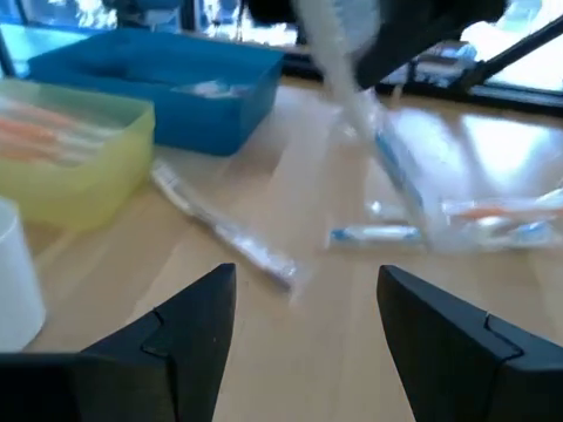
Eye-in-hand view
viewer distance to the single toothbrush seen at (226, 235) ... 30.9 cm
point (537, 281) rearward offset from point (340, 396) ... 8.5 cm
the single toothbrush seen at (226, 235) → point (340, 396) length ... 14.9 cm
